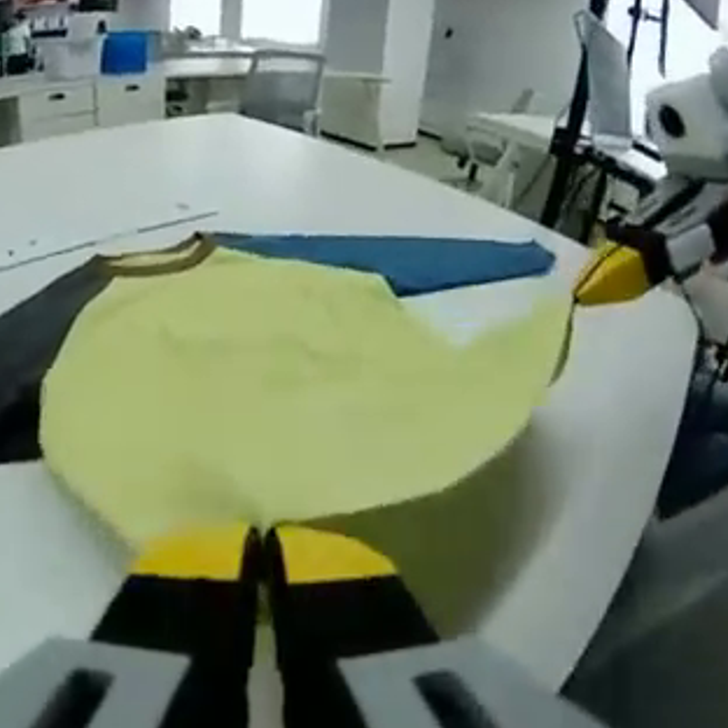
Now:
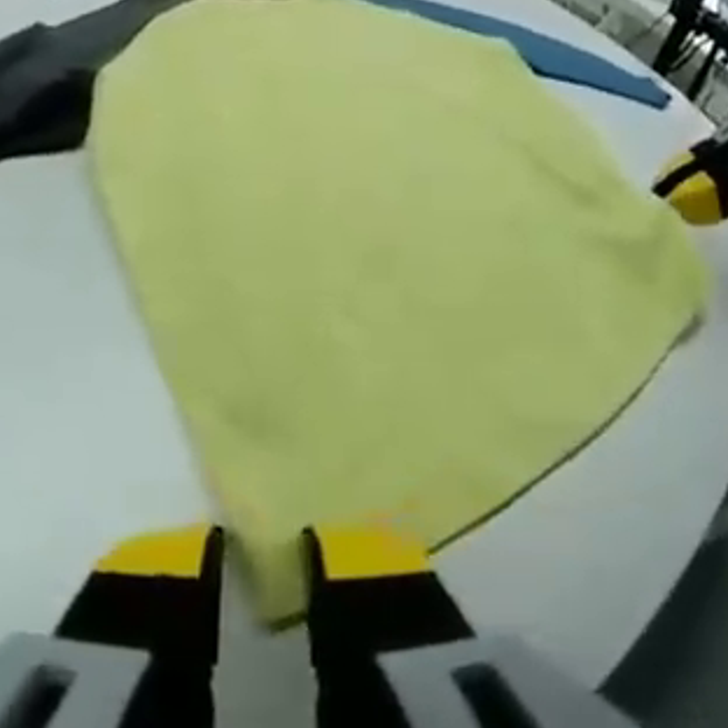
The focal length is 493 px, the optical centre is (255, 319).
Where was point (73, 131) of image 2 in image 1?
[28, 445]
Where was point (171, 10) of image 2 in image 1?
[94, 298]
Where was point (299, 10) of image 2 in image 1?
[201, 277]
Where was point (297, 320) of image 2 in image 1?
hidden
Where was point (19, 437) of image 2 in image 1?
hidden
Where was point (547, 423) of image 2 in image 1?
hidden
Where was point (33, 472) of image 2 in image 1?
hidden
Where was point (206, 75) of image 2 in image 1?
[125, 382]
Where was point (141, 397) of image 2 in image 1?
hidden
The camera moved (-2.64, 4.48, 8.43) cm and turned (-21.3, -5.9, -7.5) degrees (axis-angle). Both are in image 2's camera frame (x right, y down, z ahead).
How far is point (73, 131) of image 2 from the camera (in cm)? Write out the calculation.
In image 1: (28, 445)
Lens distortion: too large to triangulate
Estimated depth ≈ 22.1 cm
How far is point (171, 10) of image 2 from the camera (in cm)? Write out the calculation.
In image 1: (94, 298)
Lens distortion: too large to triangulate
Estimated depth ≈ 31.7 cm
